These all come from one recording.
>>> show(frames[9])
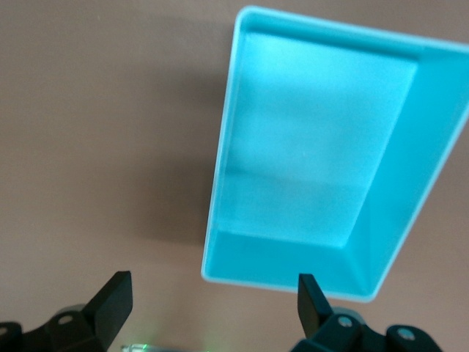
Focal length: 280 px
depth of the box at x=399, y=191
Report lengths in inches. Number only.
14.0

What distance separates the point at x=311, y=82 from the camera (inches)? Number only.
14.3

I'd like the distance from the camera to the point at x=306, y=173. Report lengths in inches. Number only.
16.4

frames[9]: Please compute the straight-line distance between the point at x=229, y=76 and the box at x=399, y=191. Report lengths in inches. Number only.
10.1

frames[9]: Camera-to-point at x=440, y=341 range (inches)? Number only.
22.5

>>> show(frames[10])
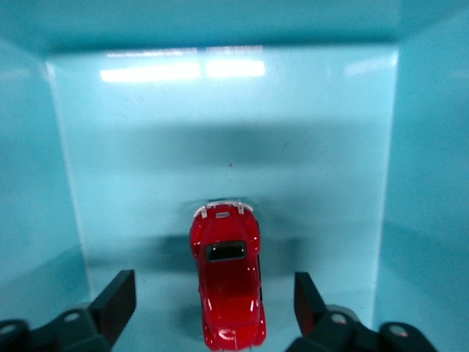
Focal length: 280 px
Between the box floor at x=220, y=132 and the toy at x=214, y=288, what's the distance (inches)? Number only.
3.9

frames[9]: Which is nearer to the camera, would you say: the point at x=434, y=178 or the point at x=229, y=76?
point at x=229, y=76

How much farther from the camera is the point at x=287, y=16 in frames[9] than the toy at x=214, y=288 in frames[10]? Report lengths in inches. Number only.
3.5

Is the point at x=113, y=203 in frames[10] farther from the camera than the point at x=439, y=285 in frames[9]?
Nope

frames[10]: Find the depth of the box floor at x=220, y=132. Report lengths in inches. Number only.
7.5

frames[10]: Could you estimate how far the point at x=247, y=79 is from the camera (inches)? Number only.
7.2

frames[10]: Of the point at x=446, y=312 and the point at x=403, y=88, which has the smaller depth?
point at x=446, y=312

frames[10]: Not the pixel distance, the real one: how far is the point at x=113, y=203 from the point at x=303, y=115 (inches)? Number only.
5.6

